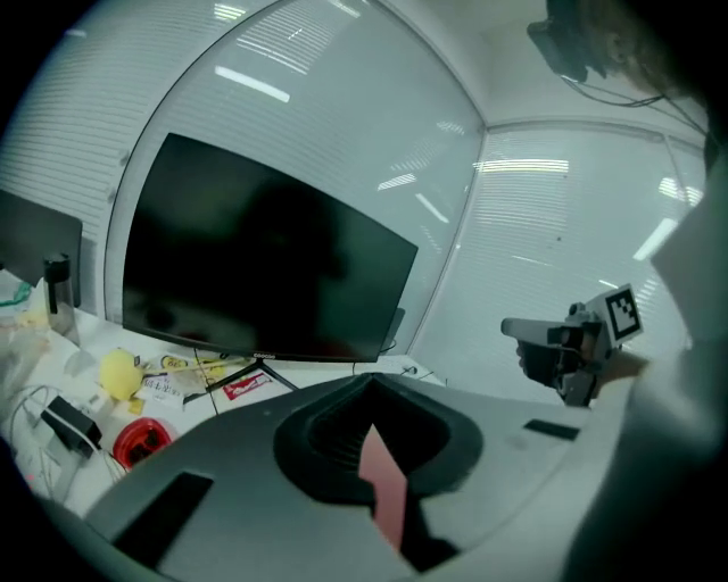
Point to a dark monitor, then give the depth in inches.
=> (261, 273), 10.9in
